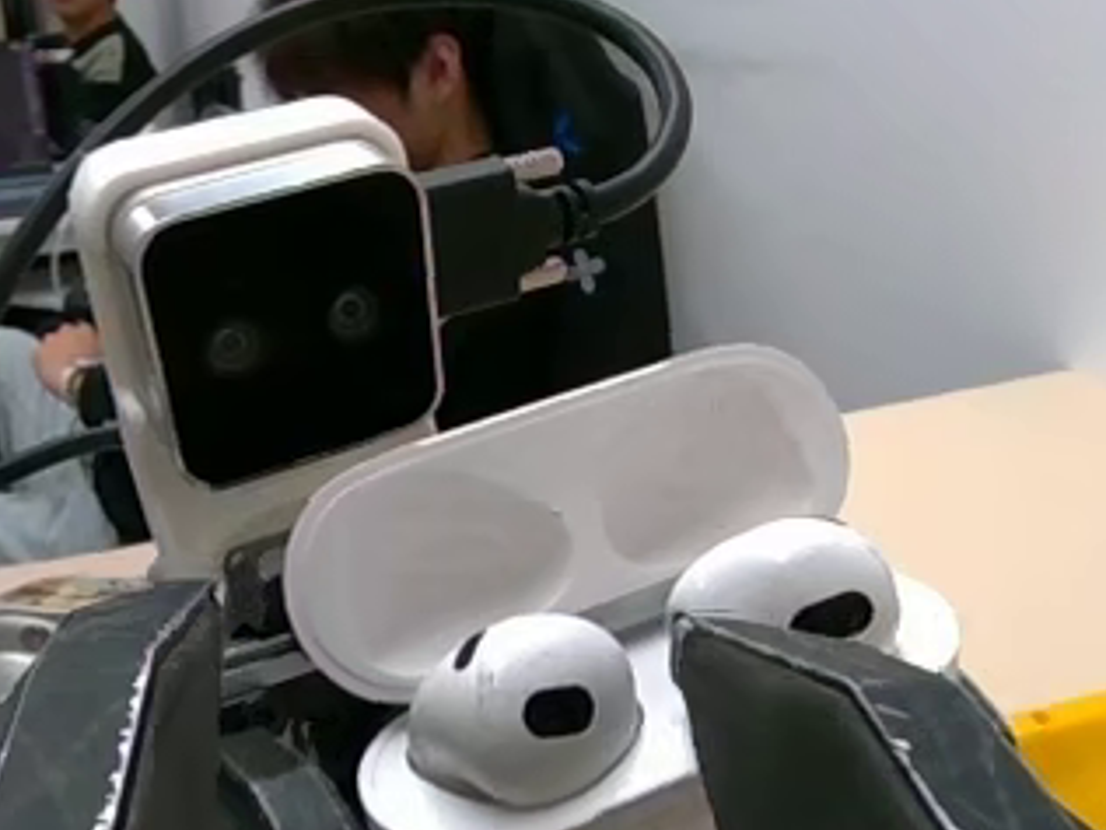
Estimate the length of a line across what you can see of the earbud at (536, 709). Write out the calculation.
Actual span ~ 2.4 cm
Edge pixels: (412, 738), (633, 687)
Span in pixels = sqrt((633 - 412)**2 + (738 - 687)**2) = 227 px
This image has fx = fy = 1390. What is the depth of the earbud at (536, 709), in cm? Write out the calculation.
Depth = focal length * actual span / span in pixels = 1390 * 2.4 / 227 = 14.7 cm
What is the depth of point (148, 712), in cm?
7.3
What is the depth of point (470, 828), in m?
0.135
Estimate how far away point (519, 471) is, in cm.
16.8
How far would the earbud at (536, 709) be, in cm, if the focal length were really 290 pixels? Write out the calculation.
Depth = focal length * actual span / span in pixels = 290 * 2.4 / 227 = 3.1 cm
